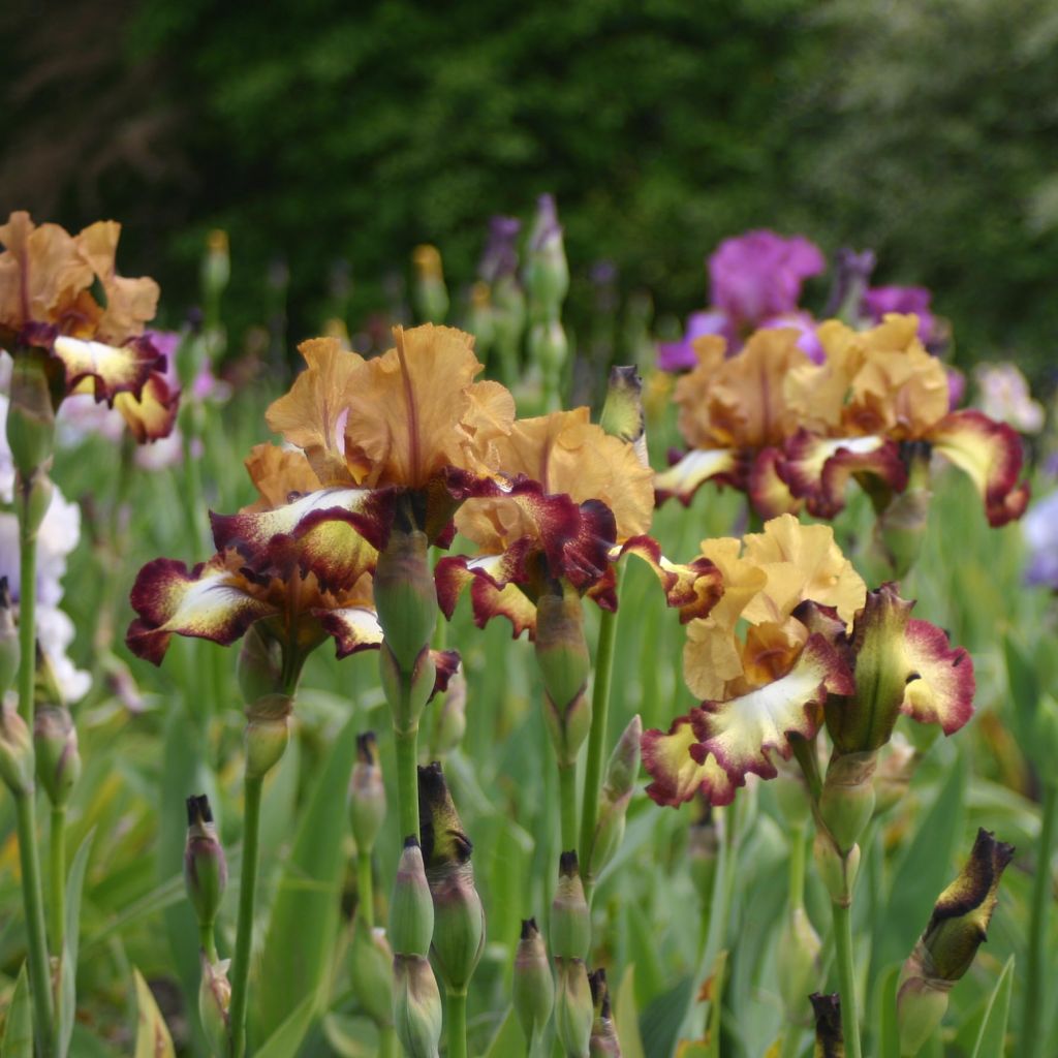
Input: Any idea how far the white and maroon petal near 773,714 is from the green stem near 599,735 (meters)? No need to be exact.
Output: Roughly 0.10 meters.
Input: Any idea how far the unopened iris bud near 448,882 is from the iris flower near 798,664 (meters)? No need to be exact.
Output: Roughly 0.14 meters.
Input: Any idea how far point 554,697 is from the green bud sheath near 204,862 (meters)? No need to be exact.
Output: Roughly 0.16 meters.
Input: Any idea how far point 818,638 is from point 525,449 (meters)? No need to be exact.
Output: Roughly 0.12 meters.
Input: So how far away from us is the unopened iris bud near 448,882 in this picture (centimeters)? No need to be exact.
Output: Roughly 67 centimeters.
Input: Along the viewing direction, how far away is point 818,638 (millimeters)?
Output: Roughly 678 millimeters.
